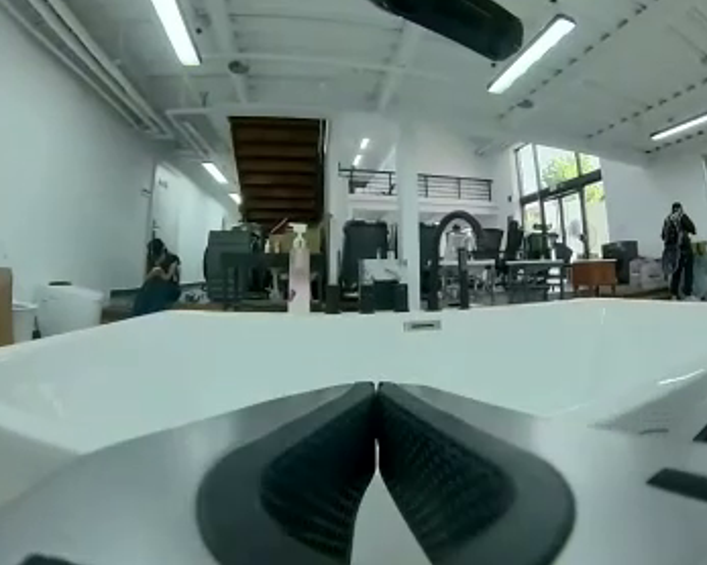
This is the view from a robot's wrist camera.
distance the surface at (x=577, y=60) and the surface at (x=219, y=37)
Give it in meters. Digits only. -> 3.737
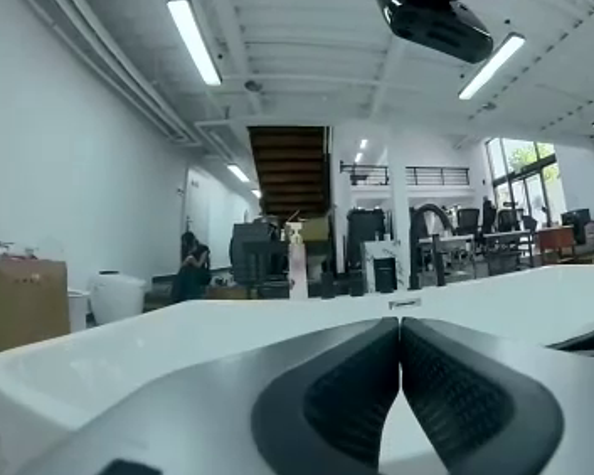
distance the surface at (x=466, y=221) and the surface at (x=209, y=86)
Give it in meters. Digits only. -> 4.638
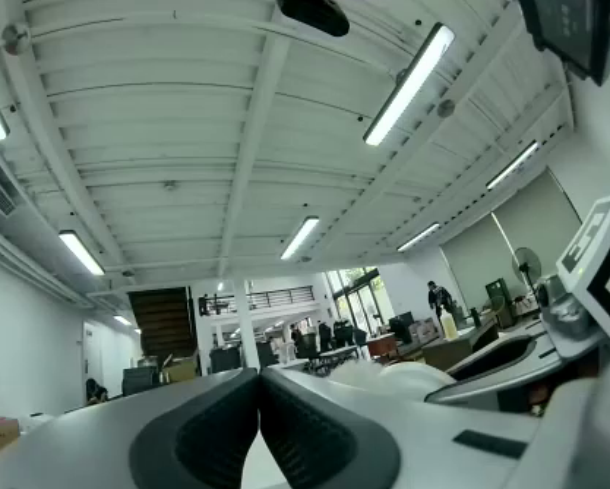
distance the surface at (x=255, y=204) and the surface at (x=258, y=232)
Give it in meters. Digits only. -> 0.753
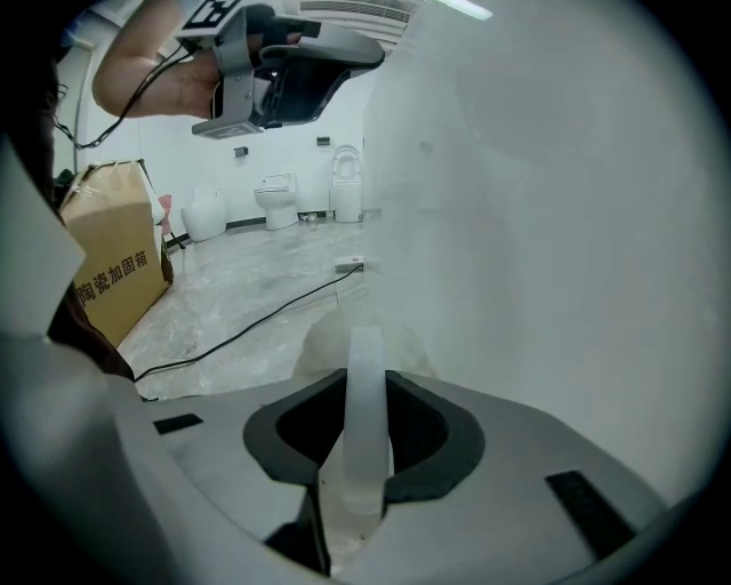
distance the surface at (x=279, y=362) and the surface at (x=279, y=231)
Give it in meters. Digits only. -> 1.684
